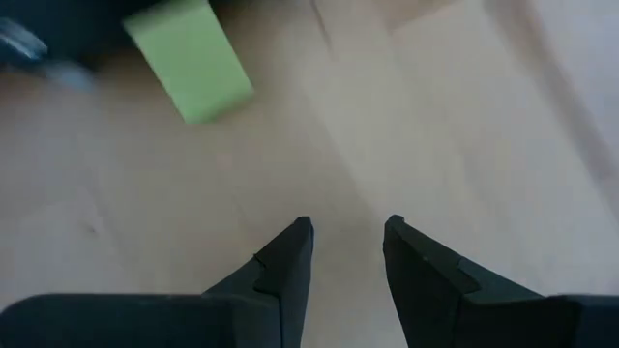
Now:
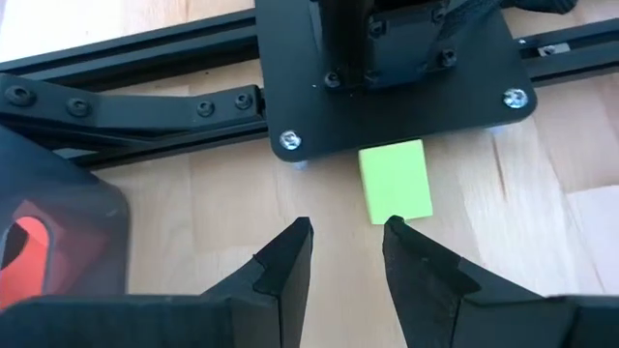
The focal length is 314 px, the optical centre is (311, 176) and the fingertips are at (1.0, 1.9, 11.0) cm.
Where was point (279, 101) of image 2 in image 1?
out of view
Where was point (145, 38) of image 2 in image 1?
out of view
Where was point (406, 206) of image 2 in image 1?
[218, 88]
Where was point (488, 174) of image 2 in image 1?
[306, 23]
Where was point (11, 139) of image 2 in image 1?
out of view
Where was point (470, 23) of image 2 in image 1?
out of view
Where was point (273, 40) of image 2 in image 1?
out of view
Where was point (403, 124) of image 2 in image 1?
out of view
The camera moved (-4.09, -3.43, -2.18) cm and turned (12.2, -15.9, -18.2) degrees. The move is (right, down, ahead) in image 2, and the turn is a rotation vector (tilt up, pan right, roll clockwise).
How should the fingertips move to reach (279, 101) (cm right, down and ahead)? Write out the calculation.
In image 1: out of view, so can't triangulate
Depth ≈ 16.0 cm
Right of the camera = (x - centre x) × depth / focal length = (279 - 311) × 16.0 / 314 = -1.6 cm
Down from the camera = (y - centre y) × depth / focal length = (101 - 176) × 16.0 / 314 = -3.8 cm
From the fingertips = (right, down, depth) - fingertips = (-1.6, -3.8, 16.0) - (1.0, 1.9, 11.0) = (-2.6, -5.7, 5.0) cm
Would the fingertips close on that exact spot? no
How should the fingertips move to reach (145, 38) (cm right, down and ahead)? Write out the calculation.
In image 1: out of view, so can't triangulate
Depth ≈ 18.9 cm
Right of the camera ≈ -10.1 cm
Down from the camera ≈ -8.5 cm
From the fingertips = (right, down, depth) - fingertips = (-10.1, -8.5, 18.9) - (1.0, 1.9, 11.0) = (-11.1, -10.4, 7.9) cm
Would the fingertips close on that exact spot? no
